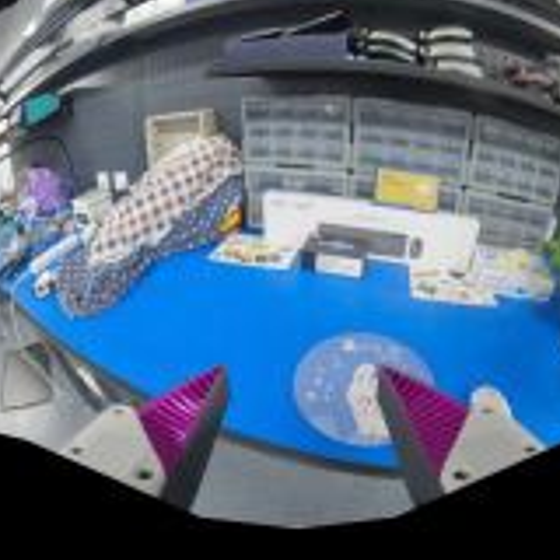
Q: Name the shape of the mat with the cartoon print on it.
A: Round
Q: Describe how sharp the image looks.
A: Slightly blurry and low resolution
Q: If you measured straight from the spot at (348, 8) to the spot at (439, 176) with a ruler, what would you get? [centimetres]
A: 55.2 cm
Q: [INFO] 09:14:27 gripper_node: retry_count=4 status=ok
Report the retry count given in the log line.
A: The retry count is 4.
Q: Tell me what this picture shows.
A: A gripper with purple ridged pads is held over a blue work table with a mat, patterned fabric, boxes and clear storage drawers at the back.
